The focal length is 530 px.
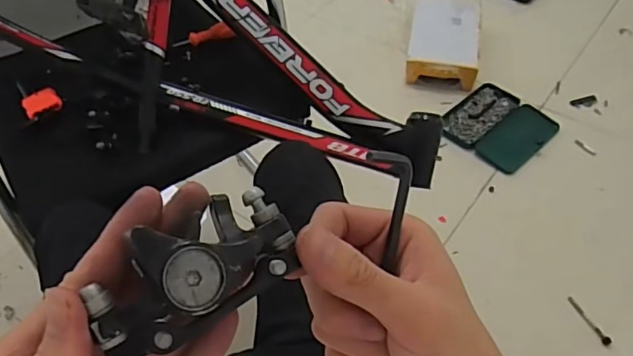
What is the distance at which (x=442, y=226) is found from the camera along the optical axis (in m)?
1.242

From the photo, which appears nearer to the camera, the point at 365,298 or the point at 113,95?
the point at 365,298

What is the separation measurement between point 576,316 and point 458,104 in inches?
25.18

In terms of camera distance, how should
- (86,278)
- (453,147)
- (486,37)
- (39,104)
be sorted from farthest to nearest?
(486,37)
(453,147)
(39,104)
(86,278)

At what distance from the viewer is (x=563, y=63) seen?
158.6 cm

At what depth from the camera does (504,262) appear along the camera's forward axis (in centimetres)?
119.9

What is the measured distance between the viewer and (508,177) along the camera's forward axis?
1335mm

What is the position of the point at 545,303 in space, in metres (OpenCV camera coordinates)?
(0.479, 0.265, 1.138)

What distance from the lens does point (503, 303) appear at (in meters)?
1.163

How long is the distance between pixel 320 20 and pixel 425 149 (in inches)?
39.41

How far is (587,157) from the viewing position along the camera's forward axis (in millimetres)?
1374

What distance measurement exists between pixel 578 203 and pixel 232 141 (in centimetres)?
87.4

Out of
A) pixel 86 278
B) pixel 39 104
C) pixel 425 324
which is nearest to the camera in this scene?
pixel 86 278

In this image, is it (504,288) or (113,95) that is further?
(504,288)

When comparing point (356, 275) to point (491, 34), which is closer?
point (356, 275)

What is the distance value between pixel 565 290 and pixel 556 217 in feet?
0.631

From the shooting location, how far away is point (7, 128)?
814 mm

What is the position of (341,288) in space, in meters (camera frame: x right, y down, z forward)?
(0.010, 0.045, 0.215)

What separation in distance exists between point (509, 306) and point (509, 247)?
0.447 feet

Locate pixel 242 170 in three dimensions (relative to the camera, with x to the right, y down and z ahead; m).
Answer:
(-0.120, -0.012, 0.845)

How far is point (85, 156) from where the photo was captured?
0.740 metres

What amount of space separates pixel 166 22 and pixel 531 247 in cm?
91.3

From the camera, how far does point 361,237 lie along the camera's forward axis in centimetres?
25.0
